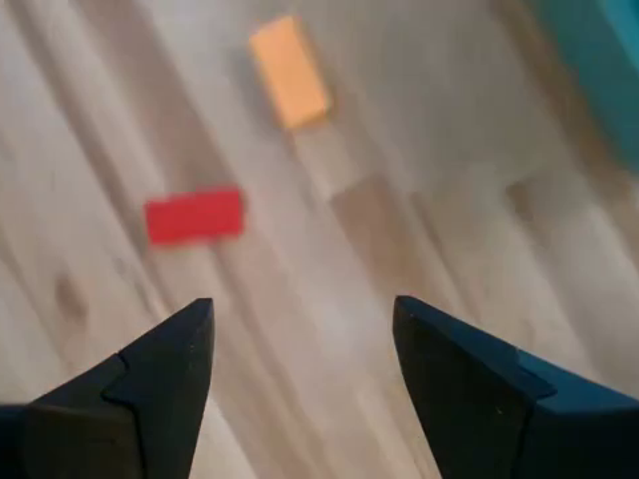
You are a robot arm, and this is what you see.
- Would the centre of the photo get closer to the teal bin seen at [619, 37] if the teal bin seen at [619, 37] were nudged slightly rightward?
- No.
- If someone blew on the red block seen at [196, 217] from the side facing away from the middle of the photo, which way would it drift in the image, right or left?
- Right.
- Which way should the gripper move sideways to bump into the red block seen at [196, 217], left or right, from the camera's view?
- Left.
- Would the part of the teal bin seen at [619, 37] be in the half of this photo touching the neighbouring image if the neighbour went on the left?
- No.
